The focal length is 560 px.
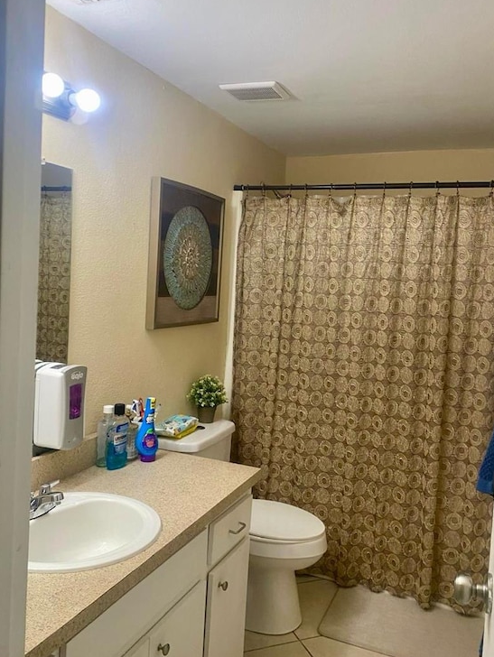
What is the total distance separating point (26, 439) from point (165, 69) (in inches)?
73.5

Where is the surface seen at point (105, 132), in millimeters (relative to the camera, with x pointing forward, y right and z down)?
(1929, -497, -689)

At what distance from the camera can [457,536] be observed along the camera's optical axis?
2582mm

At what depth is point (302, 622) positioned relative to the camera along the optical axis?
246cm

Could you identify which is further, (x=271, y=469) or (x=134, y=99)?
(x=271, y=469)

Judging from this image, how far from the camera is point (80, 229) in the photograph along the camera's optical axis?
1880 millimetres

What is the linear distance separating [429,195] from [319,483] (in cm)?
166

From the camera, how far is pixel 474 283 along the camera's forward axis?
2.48m

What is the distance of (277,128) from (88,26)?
121 cm

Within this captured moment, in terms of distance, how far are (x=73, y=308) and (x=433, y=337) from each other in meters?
1.59

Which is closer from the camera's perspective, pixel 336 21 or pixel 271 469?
pixel 336 21

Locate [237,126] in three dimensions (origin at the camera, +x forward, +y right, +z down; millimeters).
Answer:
(2784, -46, -1026)

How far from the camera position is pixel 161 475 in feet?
6.16

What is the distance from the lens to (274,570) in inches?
92.3

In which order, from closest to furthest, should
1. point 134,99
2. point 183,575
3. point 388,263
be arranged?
point 183,575, point 134,99, point 388,263

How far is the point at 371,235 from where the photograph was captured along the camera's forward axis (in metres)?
2.63

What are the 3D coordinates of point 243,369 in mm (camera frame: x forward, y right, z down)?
(2902, -18, 213)

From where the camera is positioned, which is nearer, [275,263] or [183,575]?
[183,575]

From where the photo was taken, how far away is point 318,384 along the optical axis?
2757mm

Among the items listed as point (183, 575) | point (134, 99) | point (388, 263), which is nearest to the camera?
point (183, 575)

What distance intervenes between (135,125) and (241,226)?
0.91 m

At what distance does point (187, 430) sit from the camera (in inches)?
91.3

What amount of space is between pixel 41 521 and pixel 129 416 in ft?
1.87
